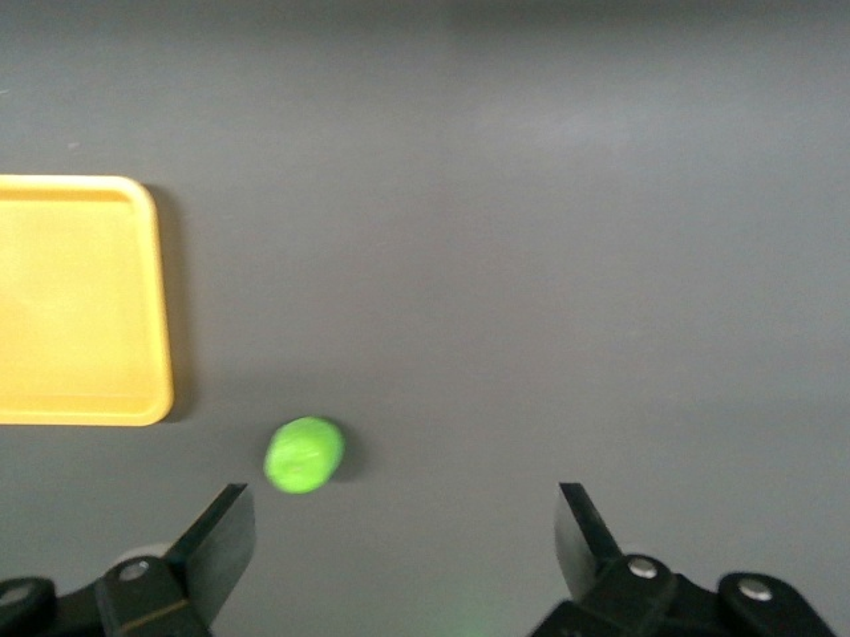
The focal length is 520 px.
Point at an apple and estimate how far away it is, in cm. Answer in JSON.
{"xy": [303, 455], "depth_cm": 52.5}
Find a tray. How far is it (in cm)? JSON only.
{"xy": [148, 398], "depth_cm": 58.1}
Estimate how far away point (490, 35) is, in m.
0.504
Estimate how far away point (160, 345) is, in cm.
54.4
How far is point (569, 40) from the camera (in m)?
0.504
